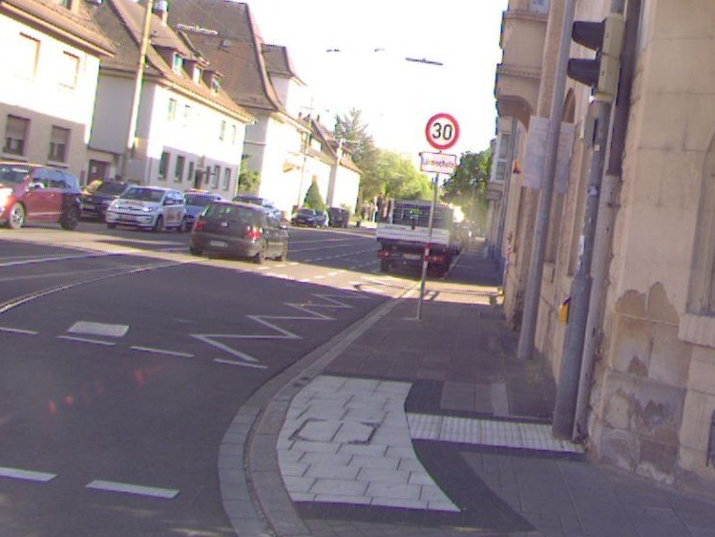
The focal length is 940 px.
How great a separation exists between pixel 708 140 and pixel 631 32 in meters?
1.29

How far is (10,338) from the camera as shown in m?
9.29

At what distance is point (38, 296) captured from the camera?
1272 centimetres

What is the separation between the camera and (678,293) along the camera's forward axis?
5.89 meters

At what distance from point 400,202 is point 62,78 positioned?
1770cm

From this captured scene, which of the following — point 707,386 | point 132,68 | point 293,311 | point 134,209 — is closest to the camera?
point 707,386

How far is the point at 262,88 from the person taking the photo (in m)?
78.8

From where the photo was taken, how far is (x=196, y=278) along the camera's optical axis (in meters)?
17.9

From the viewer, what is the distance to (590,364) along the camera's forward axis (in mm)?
6832

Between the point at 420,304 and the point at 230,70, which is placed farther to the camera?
the point at 230,70

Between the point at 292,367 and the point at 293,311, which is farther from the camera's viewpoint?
the point at 293,311

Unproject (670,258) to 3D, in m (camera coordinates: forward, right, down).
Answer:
(5.97, 2.06, -0.05)

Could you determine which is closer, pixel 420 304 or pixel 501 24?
pixel 501 24

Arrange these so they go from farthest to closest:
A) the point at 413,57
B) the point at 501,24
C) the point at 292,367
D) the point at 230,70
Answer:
the point at 230,70 → the point at 413,57 → the point at 501,24 → the point at 292,367

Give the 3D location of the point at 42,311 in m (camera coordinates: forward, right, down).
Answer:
(11.31, -3.30, 0.43)

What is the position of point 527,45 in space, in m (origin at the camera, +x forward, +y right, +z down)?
(15.69, 2.87, -3.64)

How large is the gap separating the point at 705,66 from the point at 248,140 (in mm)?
73268

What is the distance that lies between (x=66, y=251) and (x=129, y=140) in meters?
29.3

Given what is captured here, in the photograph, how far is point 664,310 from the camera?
19.6ft

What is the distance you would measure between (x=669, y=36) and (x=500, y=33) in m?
11.6

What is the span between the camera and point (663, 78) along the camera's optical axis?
605cm

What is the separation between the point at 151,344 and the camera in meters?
9.90

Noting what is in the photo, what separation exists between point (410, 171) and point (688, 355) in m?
9.79
